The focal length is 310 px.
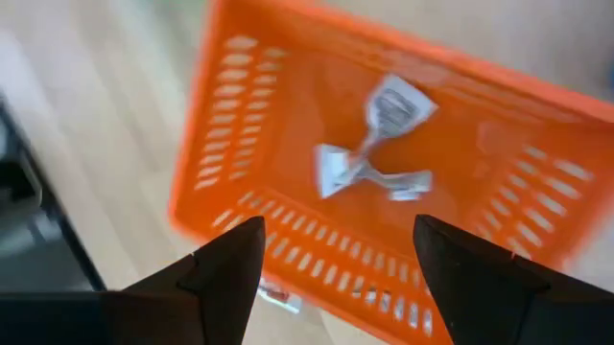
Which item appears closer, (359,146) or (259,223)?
(259,223)

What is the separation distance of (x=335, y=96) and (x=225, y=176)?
73 mm

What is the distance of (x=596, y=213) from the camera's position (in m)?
0.095

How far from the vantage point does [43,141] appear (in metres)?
0.250

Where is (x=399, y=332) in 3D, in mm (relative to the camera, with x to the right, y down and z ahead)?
(41, 71, 139)

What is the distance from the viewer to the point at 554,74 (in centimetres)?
13.4

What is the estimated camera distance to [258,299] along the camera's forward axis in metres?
0.215

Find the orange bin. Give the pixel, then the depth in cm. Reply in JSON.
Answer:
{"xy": [287, 114], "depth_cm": 17.4}

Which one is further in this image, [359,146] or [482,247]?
[359,146]

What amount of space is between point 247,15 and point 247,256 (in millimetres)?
96

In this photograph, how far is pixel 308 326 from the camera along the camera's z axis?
0.681 feet

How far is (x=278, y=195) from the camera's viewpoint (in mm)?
187

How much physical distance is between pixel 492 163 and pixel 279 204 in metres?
0.115

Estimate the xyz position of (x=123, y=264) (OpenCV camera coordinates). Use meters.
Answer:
(-0.152, 0.074, 0.252)

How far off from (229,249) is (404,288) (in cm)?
11.9

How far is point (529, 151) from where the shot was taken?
0.433 ft

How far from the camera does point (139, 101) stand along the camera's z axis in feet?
0.690
